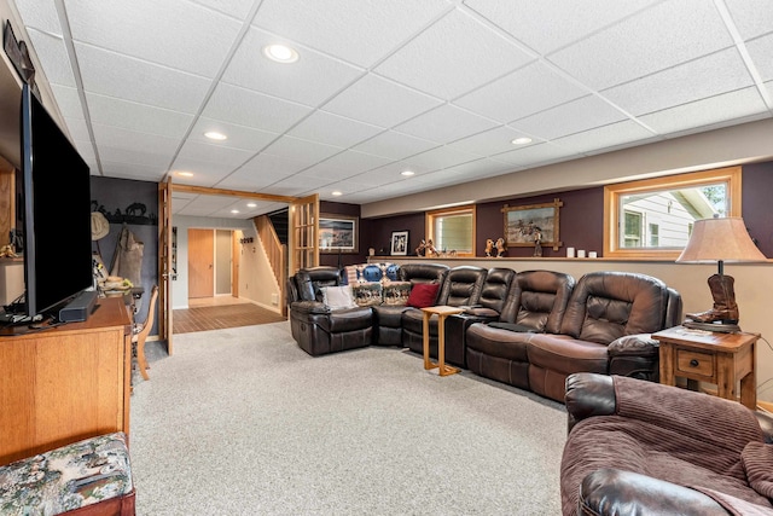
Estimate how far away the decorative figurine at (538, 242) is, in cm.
462.5
